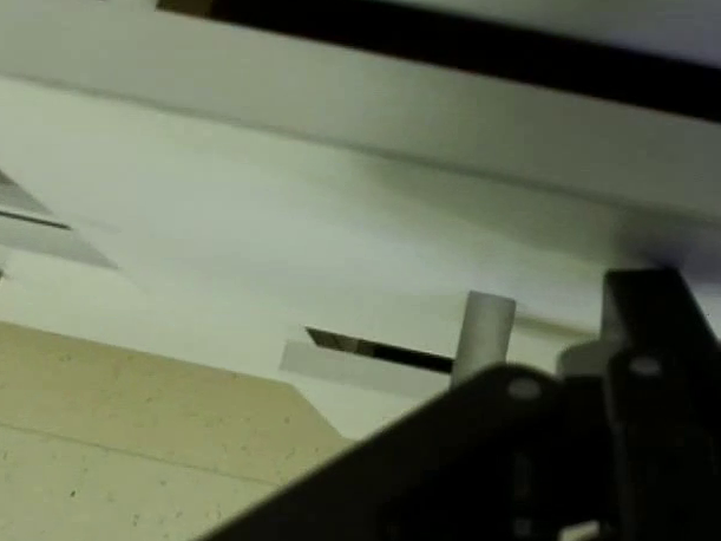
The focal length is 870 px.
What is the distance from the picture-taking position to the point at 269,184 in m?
0.17

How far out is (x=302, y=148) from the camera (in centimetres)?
14.5

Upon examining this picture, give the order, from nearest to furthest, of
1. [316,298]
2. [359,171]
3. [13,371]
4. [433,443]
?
[433,443] < [359,171] < [316,298] < [13,371]

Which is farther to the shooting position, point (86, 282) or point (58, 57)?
point (86, 282)

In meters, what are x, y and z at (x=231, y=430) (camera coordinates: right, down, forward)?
(-0.128, 0.162, 0.918)

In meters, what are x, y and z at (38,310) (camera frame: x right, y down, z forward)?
(-0.250, 0.030, 0.728)

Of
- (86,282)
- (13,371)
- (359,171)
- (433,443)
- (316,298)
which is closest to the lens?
(433,443)

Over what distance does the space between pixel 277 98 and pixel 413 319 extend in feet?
0.37

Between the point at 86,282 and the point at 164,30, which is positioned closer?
the point at 164,30

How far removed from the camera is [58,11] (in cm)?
15.0

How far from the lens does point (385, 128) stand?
140mm

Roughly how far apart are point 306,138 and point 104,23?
3.9 cm

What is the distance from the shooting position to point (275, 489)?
893mm

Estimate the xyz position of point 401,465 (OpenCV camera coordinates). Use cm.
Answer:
(0.5, 2.3, 10.4)

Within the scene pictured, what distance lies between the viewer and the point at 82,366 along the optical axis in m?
0.95

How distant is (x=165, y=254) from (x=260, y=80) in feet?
0.33

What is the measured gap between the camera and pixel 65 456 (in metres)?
0.92

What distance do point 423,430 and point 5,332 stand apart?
942 mm

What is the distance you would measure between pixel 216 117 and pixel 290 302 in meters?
0.12

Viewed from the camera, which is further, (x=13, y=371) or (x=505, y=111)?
(x=13, y=371)

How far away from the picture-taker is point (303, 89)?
0.466ft

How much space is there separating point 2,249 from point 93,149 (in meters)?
0.42

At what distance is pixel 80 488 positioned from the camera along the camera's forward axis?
2.974 ft
